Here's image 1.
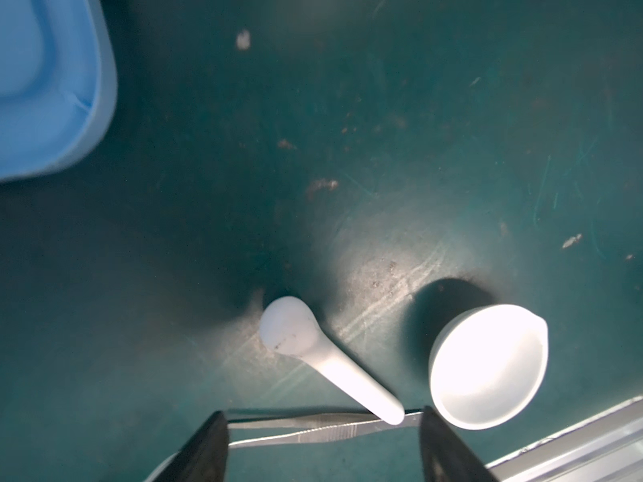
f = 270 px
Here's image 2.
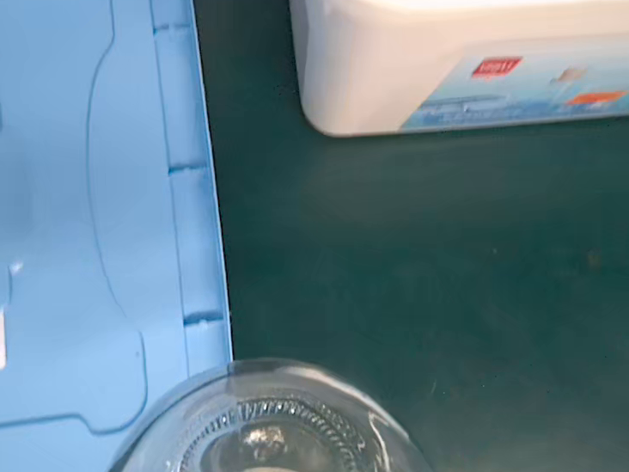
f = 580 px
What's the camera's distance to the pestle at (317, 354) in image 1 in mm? 128 mm from the camera.
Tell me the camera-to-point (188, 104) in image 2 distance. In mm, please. It's roughly 300 mm from the lens.
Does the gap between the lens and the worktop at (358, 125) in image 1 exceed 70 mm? Yes
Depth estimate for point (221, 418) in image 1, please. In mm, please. 84 mm from the camera.
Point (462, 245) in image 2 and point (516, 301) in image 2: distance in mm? It comes to 38 mm.
